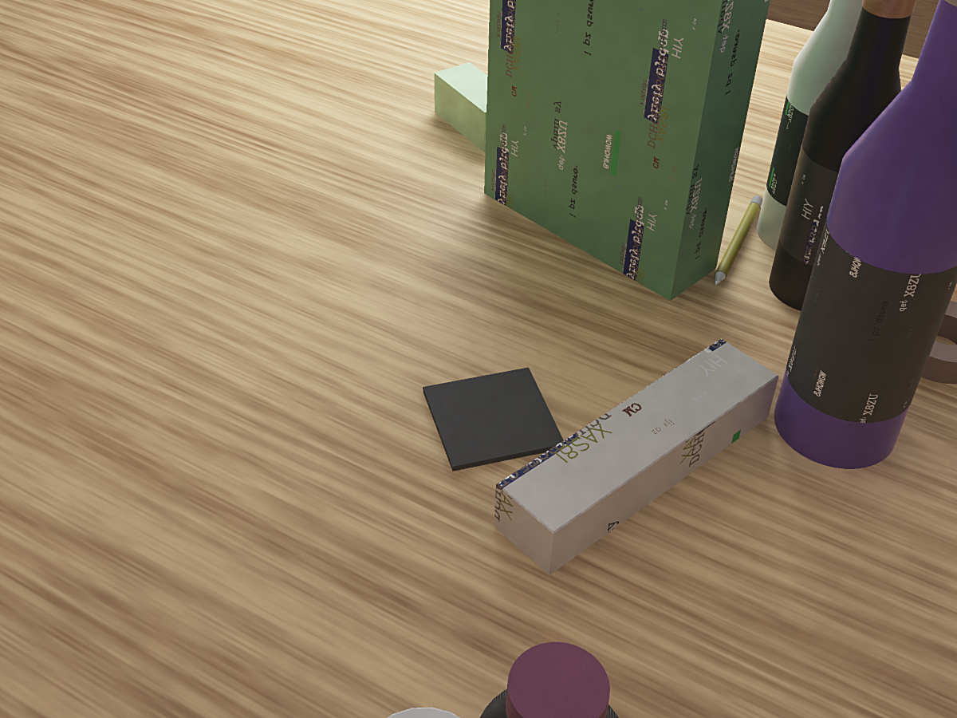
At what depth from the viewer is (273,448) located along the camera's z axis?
704 millimetres

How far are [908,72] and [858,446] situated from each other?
532mm

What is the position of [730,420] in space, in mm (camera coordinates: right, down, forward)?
(152, 37, 694)

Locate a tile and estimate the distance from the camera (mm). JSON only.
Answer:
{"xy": [491, 418], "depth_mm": 721}

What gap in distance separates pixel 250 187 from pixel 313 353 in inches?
8.15

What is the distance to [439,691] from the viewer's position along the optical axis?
583 mm

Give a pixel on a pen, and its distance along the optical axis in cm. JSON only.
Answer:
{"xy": [738, 239], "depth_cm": 86.0}

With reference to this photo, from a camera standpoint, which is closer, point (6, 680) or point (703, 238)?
point (6, 680)

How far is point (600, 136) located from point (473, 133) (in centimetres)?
19.6

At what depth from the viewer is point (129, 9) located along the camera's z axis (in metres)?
1.139

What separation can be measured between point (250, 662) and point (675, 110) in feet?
1.375

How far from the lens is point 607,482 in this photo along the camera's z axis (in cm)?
64.0

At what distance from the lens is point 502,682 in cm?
58.7

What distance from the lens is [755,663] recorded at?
1.965 ft

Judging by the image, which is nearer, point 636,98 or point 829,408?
point 829,408

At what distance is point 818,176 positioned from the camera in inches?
29.38

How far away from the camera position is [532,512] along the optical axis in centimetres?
62.2

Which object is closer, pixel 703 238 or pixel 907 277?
pixel 907 277

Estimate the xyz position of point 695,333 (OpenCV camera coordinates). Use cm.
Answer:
(14.9, -1.8, 79.3)
